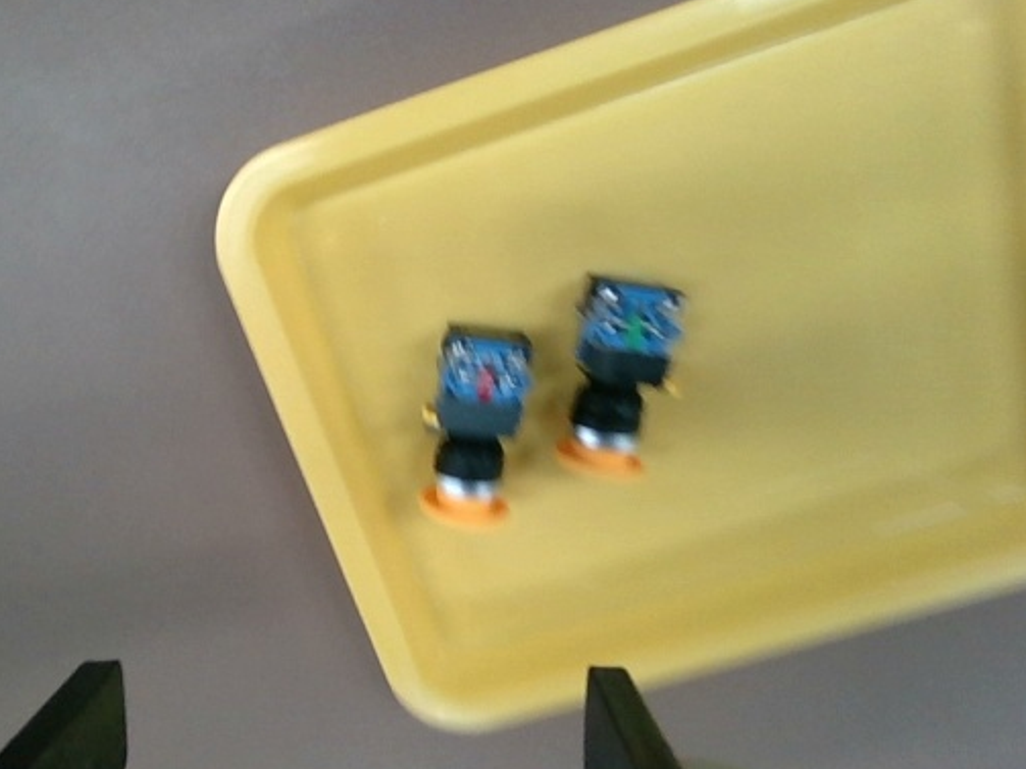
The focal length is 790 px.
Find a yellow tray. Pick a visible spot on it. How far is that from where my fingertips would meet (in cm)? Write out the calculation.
Where the fingertips would meet: pixel (365, 686), depth ≈ 16.4 cm
Yellow tray: pixel (372, 580), depth ≈ 34.8 cm
Ahead = object depth - fingertip depth = 34.8 - 16.4 = 18.4 cm
Right of the fingertips ≈ -0.9 cm
Down from the fingertips ≈ 2.0 cm
Distance = √(ahead² + right² + down²) = √(18.4² + (-0.9)² + 2.0²) = 18.5 cm
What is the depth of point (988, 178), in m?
0.313
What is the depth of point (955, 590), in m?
0.342
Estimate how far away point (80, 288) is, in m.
0.332
